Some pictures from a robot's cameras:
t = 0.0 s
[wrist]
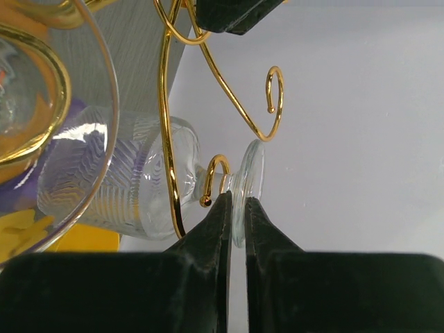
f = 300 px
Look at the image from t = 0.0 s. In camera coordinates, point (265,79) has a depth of 62.6 centimeters.
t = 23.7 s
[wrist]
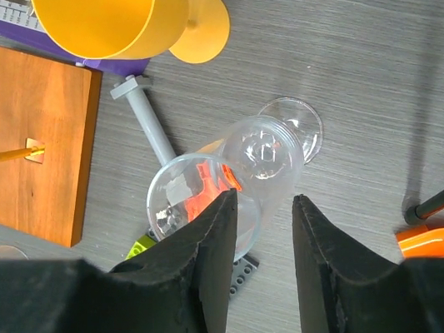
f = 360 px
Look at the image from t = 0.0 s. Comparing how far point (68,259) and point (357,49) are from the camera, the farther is point (357,49).
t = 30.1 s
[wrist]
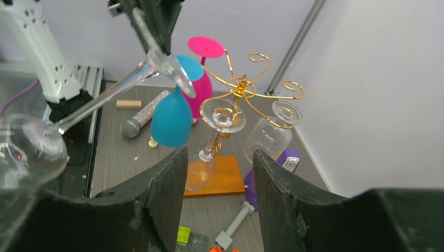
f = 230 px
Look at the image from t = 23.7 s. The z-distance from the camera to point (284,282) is 40.4 centimeters.
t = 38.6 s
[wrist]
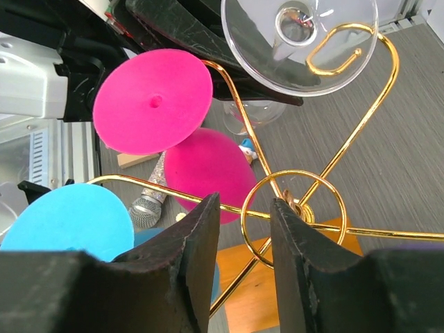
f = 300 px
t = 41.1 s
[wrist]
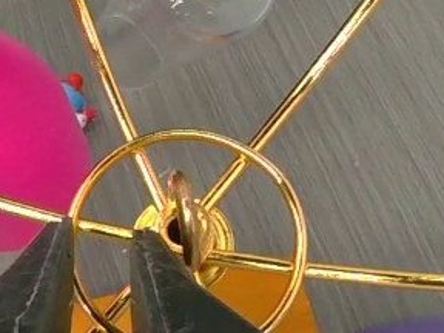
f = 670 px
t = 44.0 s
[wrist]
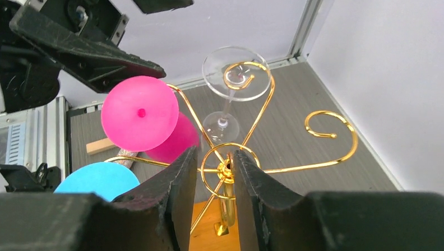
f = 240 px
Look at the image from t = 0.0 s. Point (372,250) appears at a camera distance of 47.6 centimeters.
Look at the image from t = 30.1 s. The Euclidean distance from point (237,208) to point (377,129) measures 45.6 centimeters.
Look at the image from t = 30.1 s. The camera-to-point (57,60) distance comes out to 46.3 centimeters.
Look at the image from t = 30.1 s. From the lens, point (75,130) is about 57.7 centimeters away.
